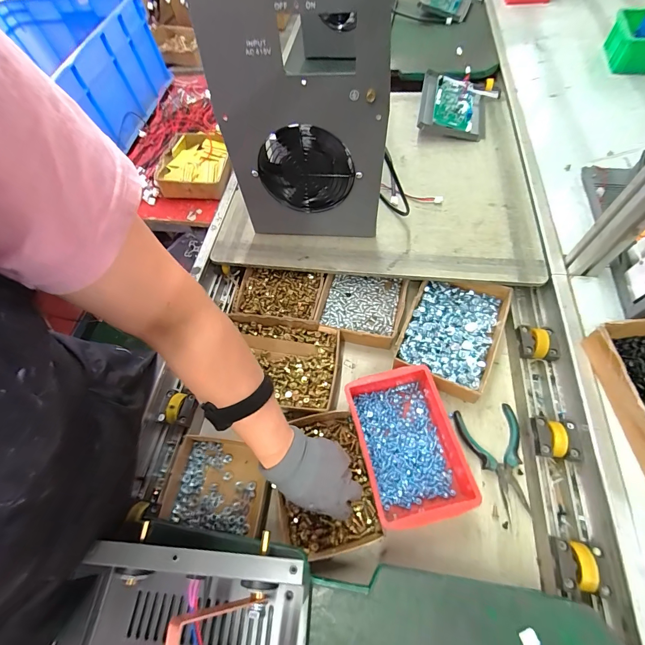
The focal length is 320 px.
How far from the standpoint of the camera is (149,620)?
1.166 feet

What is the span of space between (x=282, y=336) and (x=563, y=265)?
0.49m

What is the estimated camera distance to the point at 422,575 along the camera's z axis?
360mm

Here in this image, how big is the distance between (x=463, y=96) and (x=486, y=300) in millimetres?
539

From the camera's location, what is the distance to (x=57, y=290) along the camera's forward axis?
20.1 cm

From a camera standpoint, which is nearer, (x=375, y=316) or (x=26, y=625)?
(x=26, y=625)

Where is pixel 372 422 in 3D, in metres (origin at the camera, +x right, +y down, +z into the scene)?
(0.080, 0.160, 0.517)

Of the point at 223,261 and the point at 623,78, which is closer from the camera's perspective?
the point at 223,261

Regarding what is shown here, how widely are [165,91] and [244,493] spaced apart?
42.07 inches

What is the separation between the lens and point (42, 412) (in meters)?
0.16

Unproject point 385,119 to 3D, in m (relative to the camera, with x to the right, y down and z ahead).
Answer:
(0.082, -0.265, 0.422)

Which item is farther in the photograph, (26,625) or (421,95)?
(421,95)

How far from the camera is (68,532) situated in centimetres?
26.9

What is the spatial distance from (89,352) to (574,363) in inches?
25.84

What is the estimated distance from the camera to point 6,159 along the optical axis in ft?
0.47

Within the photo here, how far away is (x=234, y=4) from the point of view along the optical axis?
327 mm

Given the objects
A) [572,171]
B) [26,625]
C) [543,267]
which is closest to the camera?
[26,625]

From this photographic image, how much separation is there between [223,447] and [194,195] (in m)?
0.51

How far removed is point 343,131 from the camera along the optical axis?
43.9cm

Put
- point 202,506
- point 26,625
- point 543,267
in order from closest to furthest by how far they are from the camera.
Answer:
point 26,625, point 202,506, point 543,267

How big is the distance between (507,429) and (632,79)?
94.2 cm

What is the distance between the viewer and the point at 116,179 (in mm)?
198

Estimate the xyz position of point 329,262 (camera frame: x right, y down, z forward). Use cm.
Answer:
(1.3, -10.9, 58.9)
